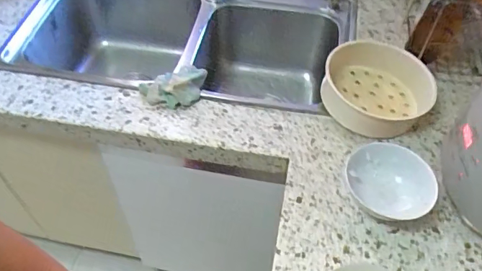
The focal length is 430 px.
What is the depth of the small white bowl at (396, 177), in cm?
66.3
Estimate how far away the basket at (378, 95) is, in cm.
78.7
